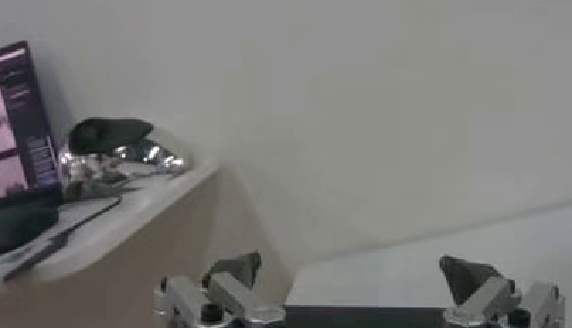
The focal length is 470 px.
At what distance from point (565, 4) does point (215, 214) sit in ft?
1.967

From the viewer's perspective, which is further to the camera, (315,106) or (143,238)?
(143,238)

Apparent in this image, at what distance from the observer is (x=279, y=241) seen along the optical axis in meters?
0.762

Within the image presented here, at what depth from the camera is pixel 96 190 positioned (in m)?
0.705

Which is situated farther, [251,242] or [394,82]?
[251,242]

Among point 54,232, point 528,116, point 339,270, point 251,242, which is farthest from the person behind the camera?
point 251,242

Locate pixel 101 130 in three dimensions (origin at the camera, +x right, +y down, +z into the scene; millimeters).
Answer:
(-262, -48, 694)

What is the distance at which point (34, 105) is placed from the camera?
0.756m

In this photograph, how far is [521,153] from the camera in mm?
635

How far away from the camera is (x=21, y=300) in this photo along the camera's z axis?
2.966 ft

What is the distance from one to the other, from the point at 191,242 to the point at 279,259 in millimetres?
151

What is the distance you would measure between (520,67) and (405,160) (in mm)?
206

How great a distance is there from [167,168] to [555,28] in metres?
0.574

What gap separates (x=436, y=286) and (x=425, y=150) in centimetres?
20.1

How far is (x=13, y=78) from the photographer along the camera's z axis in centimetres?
76.4

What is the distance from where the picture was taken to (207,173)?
0.699m

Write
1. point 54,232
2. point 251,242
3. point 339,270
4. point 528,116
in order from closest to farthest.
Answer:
point 54,232
point 528,116
point 339,270
point 251,242

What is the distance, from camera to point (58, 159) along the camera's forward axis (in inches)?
28.46

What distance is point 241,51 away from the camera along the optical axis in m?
0.698

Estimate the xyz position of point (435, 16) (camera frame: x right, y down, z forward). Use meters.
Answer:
(0.206, -0.204, 0.618)

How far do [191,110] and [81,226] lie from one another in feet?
0.906

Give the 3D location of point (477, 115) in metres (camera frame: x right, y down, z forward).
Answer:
(0.274, -0.069, 0.638)

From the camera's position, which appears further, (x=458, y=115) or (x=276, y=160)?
(x=276, y=160)
